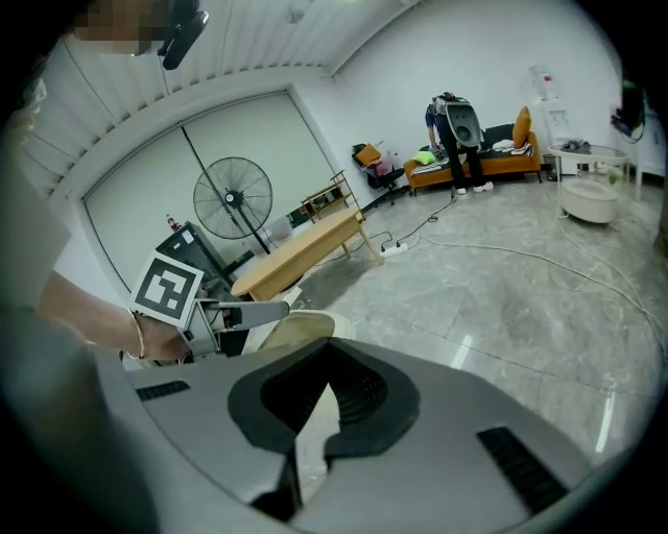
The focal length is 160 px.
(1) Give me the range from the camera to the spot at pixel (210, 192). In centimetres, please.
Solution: Its depth is about 116.5cm.
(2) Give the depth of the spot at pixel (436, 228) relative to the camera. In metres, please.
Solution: 1.162m from the camera.
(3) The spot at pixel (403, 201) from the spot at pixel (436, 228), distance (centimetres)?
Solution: Estimated: 124.8cm.
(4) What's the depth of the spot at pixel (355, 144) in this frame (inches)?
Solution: Roughly 93.4in from the viewpoint.
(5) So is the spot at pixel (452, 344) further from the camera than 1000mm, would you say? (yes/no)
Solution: No.
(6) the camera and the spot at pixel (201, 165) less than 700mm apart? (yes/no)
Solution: No.
